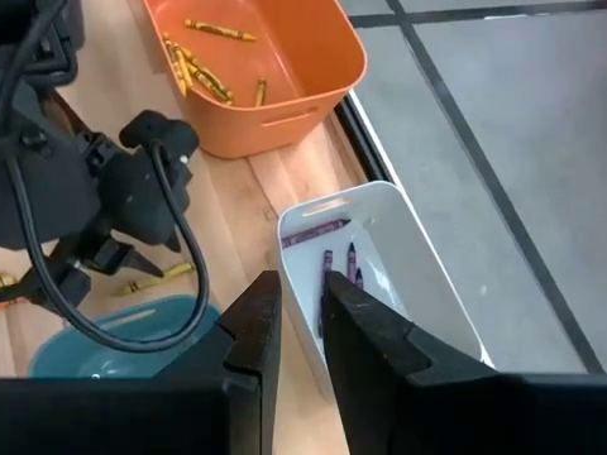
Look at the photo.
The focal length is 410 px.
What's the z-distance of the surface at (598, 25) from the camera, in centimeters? Approximately 246.5 cm.
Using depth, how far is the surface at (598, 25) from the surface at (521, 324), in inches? I get 77.8 in.
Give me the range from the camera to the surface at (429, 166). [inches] 66.9 in.
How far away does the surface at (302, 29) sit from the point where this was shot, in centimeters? The camera is 48.9 cm from the surface at (302, 29).
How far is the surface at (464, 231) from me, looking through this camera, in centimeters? About 162.3 cm.
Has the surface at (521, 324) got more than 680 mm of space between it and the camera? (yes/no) yes
